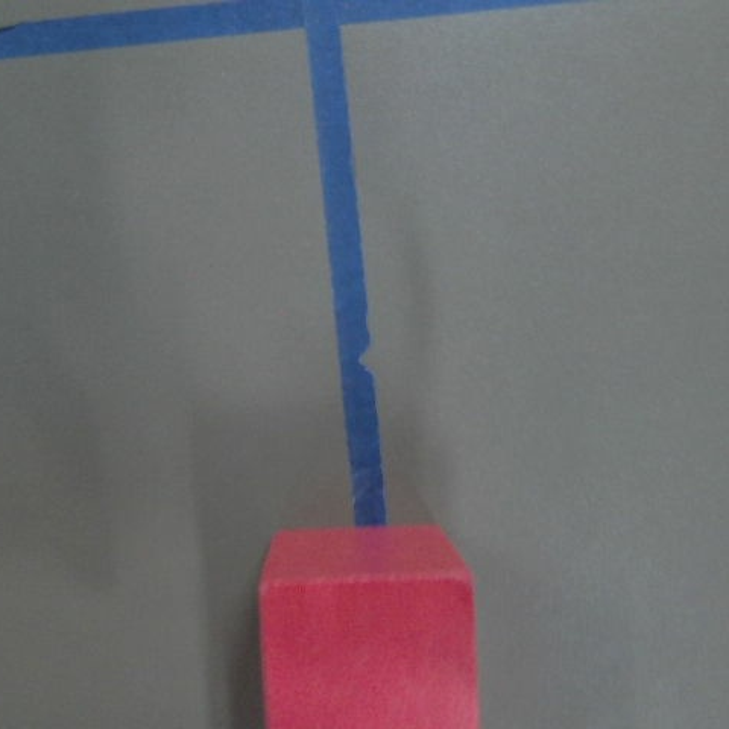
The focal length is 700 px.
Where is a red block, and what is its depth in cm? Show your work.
Location: (368, 608)
Edges: (261, 633), (473, 626)
Size in pixels = √((473 − 261)² + (633 − 626)²) = 212 px
Real size ≈ 4.8 cm
Depth = focal length × real size ÷ size in pixels = 700 × 4.8 ÷ 212 = 15.8 cm
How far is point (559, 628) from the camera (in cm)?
21.9
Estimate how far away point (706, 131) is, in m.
0.216
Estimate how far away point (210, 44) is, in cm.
21.0
